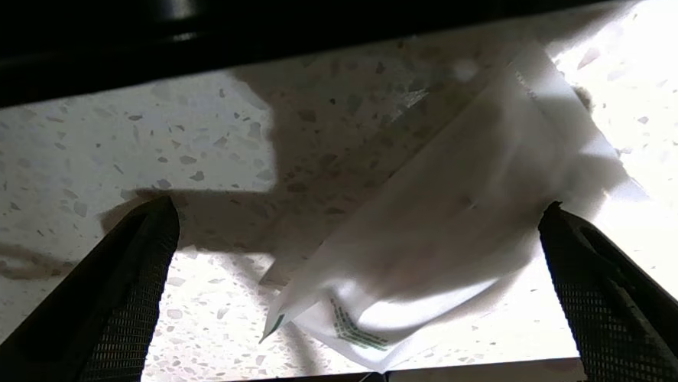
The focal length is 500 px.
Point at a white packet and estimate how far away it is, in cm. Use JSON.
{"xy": [429, 249], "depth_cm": 13.5}
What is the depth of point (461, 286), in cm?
14.5
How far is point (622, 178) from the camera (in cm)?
12.0
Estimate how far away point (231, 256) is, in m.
0.145
